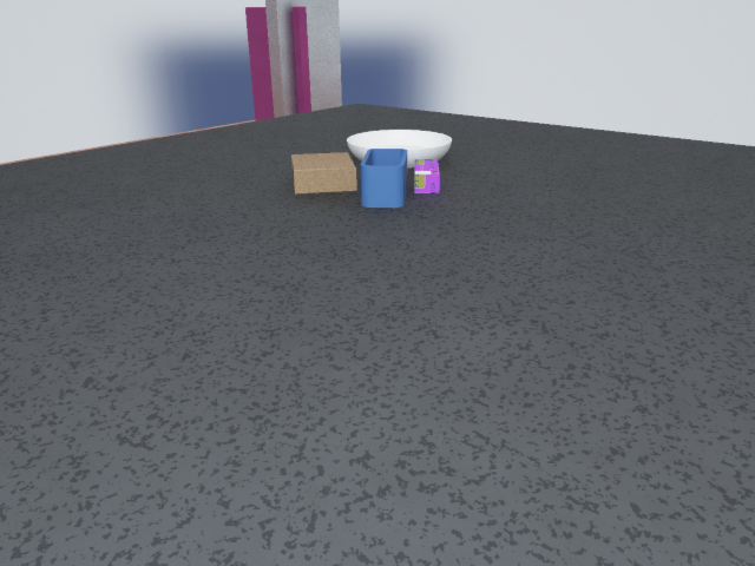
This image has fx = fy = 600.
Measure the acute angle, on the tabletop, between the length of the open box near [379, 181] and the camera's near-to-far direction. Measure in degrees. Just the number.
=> 5
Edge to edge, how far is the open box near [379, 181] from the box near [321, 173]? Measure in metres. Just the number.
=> 0.009
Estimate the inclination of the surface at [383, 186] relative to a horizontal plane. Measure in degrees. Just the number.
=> 90
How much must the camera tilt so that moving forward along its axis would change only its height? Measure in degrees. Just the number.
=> 66
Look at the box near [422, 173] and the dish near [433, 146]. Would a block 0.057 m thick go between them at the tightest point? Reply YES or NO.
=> NO
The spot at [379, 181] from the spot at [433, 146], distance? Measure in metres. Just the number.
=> 0.235
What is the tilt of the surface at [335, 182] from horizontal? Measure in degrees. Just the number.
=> 90
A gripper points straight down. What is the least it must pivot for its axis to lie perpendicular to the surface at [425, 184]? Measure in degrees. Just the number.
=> 90
